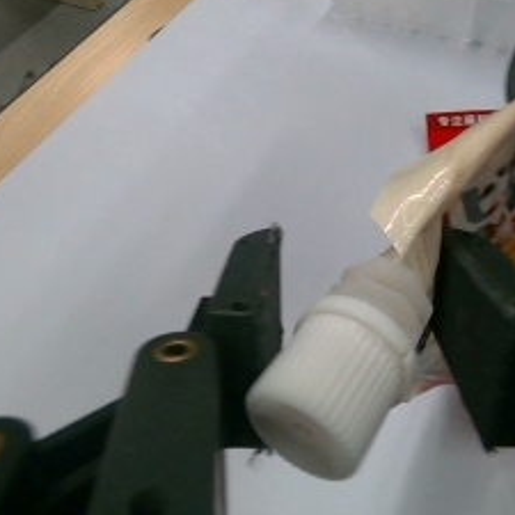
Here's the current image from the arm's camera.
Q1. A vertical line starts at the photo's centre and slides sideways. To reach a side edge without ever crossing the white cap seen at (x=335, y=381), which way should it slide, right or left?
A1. Left

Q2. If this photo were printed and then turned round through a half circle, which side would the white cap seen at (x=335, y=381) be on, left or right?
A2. Left

